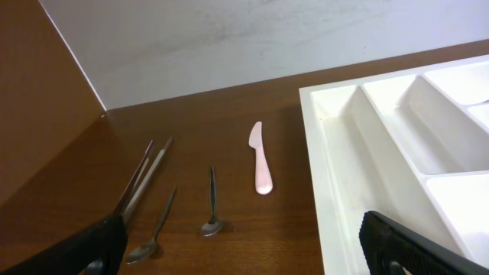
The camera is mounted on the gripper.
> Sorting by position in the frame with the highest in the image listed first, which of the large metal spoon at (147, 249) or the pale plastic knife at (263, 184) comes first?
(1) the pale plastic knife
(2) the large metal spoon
1
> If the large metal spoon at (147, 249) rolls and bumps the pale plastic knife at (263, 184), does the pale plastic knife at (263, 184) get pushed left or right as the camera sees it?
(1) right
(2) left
1
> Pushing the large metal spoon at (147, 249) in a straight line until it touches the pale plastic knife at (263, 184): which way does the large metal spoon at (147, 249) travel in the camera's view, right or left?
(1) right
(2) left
1
